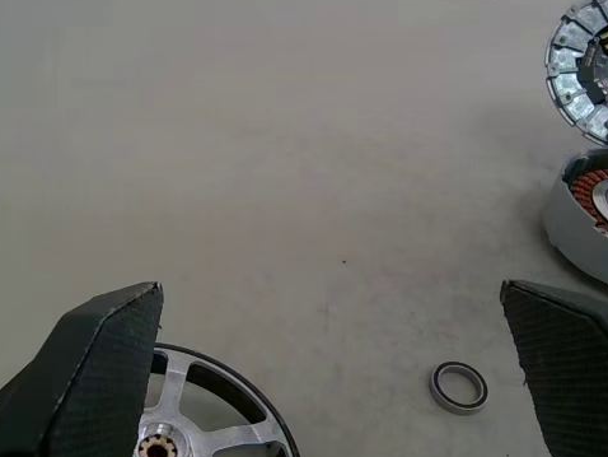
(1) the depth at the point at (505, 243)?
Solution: 20.4 cm
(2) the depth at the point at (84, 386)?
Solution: 6.2 cm
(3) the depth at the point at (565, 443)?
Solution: 7.8 cm
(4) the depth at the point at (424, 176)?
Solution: 23.3 cm
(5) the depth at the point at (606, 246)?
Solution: 19.0 cm
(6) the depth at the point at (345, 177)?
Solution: 22.6 cm
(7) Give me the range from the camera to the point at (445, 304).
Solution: 17.7 cm
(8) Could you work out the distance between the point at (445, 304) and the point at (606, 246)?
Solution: 6.7 cm
